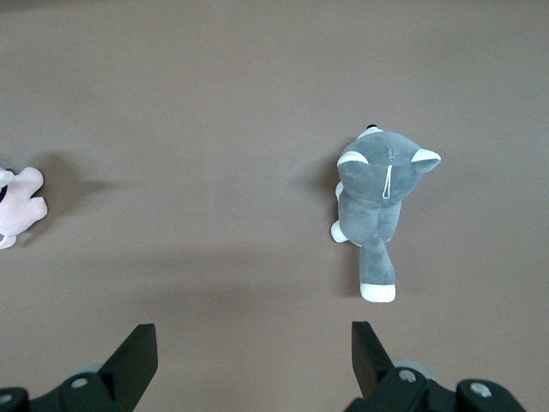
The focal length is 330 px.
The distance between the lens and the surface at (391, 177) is 45.1 cm.
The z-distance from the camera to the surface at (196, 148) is 60.1 cm.
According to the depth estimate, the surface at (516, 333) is 60.2 cm from the camera.
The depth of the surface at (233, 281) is 60.6 cm.
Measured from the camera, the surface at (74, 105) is 60.1 cm away.
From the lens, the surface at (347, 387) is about 60.8 cm away.
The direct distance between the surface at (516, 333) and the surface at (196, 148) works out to 67.6 cm.
